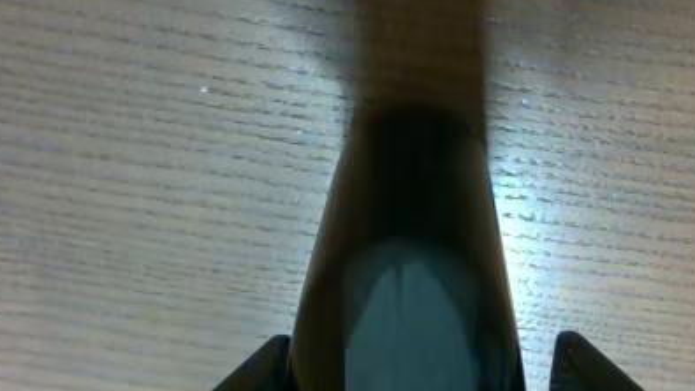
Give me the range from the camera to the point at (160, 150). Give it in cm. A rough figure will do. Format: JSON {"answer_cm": 14}
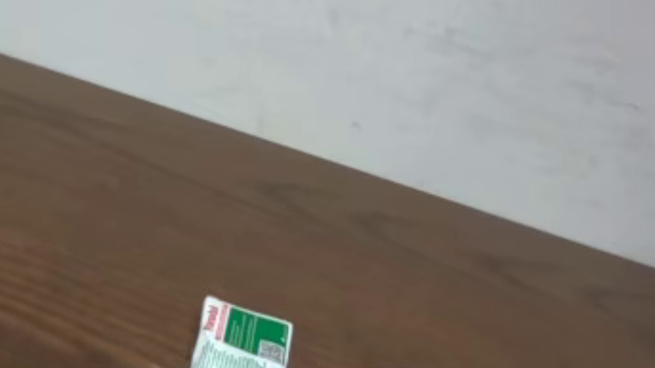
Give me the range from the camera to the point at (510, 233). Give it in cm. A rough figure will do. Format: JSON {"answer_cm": 62}
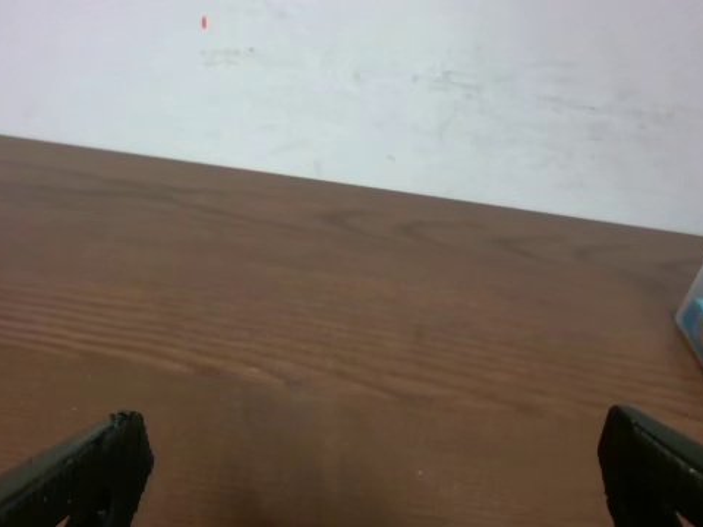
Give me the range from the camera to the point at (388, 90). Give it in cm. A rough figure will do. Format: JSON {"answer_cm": 55}
